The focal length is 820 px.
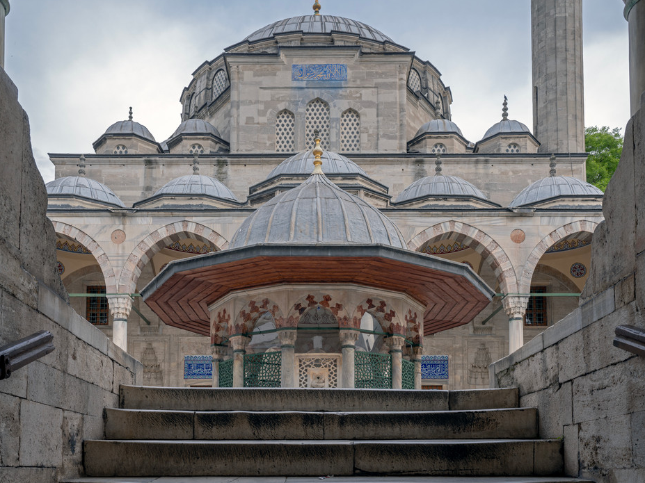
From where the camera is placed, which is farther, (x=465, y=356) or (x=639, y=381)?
(x=465, y=356)

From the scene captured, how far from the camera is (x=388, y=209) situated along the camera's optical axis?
20.5 meters

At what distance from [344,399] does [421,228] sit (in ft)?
49.1

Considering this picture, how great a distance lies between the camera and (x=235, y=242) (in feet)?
37.4

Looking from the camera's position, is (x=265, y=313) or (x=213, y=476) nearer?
(x=213, y=476)

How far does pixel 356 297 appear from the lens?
10.2m

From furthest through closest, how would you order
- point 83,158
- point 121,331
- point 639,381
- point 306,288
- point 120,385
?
point 83,158
point 121,331
point 306,288
point 120,385
point 639,381

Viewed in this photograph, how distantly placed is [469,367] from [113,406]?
58.3ft

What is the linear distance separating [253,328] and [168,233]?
33.8 feet

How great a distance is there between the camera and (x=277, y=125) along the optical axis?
2645 cm

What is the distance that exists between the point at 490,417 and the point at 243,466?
153 centimetres

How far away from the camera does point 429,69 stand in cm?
3101

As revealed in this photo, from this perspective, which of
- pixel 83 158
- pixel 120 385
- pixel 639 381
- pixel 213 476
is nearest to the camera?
pixel 639 381

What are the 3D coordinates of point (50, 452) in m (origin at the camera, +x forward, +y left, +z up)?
(3.94, 1.31, -1.02)

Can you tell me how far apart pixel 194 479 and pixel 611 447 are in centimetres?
208

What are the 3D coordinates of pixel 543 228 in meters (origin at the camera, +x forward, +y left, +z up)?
(20.33, -5.41, 0.31)

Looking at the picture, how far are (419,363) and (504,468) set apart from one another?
21.2 ft

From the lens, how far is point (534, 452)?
4.59 metres

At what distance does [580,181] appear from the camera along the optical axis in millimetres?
22085

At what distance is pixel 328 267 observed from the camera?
31.8 ft

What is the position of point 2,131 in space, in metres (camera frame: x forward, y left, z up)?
(3.64, 1.43, 0.49)

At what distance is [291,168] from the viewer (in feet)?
70.6

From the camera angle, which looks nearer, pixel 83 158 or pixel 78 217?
pixel 78 217
